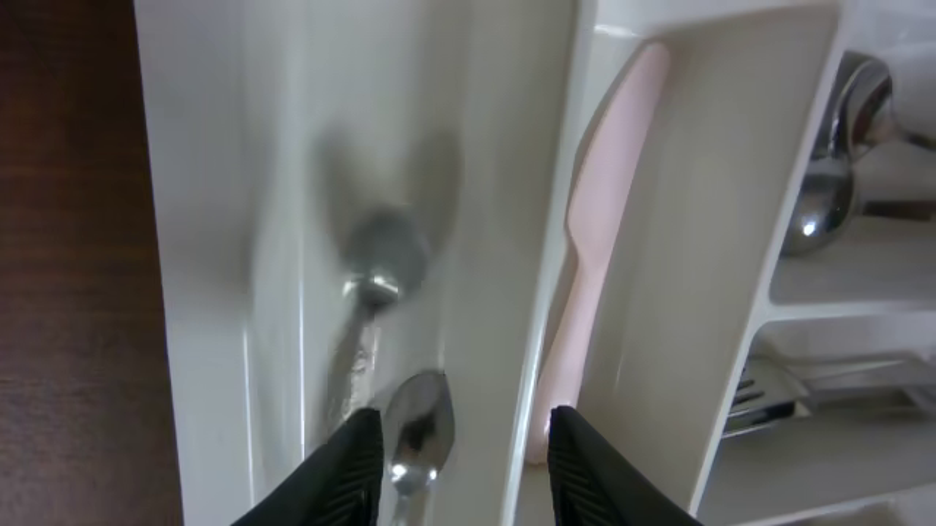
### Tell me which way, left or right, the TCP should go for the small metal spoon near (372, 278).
left

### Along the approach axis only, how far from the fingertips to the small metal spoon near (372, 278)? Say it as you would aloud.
seventy-five millimetres

